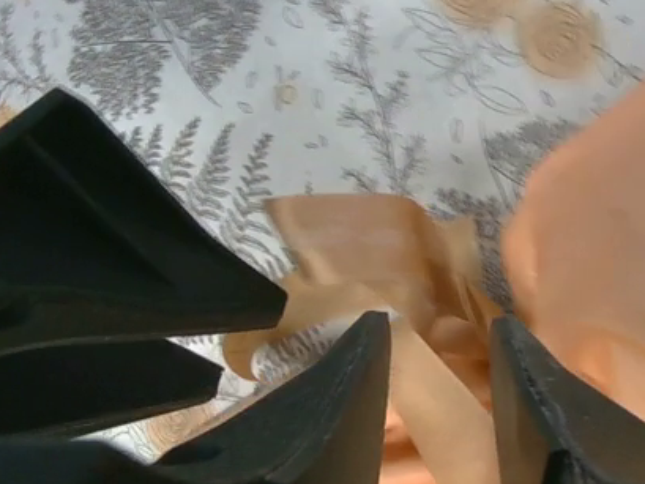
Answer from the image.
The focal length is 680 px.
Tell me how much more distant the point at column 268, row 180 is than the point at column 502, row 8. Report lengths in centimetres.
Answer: 5.1
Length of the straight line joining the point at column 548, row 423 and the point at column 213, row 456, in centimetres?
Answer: 3.9
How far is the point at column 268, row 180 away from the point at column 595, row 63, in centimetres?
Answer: 14.4
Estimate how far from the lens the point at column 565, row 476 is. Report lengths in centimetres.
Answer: 6.2
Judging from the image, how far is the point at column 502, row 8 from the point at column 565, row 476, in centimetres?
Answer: 22.6
